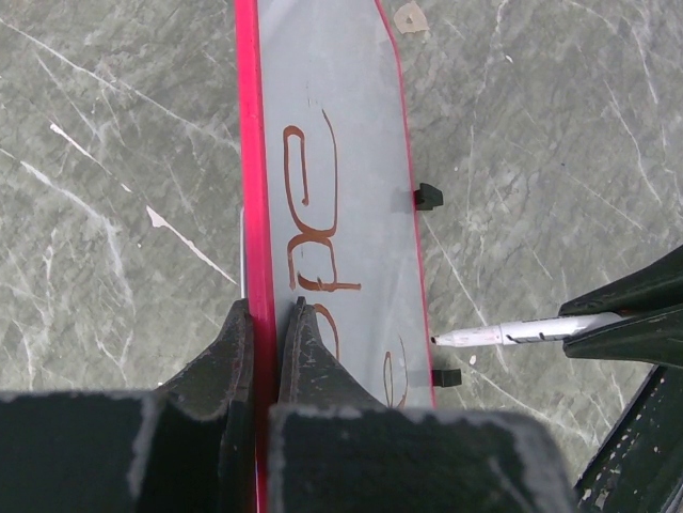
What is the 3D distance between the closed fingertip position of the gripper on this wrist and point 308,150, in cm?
6.3

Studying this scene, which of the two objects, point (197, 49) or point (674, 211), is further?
point (674, 211)

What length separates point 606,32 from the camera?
49.0 cm

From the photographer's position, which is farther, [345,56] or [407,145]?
[407,145]

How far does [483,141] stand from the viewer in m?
0.445

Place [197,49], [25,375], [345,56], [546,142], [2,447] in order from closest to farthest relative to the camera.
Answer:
[2,447] → [345,56] → [25,375] → [197,49] → [546,142]

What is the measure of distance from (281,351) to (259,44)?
0.317 feet

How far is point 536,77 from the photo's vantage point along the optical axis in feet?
1.529

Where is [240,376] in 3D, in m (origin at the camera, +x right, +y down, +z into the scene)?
(-0.019, 0.023, 0.086)

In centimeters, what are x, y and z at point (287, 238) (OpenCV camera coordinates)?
(-1.7, -0.5, 14.2)

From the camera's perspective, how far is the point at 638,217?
0.461 meters

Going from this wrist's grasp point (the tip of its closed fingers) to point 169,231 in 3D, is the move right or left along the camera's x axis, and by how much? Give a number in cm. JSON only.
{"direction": "left", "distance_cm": 12.6}

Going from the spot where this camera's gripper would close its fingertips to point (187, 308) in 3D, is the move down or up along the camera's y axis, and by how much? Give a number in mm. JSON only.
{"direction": "down", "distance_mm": 25}

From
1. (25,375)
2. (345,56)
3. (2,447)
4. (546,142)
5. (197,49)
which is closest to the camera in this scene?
(2,447)

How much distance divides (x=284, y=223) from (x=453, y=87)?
1.194ft

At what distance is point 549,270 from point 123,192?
1.260 feet

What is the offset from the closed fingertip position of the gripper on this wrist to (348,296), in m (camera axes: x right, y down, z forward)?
(0.022, -0.002, 0.045)

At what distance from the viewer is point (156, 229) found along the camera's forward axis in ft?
1.237

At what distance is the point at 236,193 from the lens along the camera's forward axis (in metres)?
0.394

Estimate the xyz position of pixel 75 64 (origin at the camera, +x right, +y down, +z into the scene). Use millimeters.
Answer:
(-236, -170, 386)

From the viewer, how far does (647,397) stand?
43.2 cm

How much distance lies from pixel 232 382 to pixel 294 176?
3.41 inches

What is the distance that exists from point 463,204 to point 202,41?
28.2 centimetres

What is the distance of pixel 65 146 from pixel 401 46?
0.320 m

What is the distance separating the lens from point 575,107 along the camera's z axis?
1.538 ft

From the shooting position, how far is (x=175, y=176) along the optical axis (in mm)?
387

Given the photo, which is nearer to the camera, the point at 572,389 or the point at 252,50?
the point at 252,50
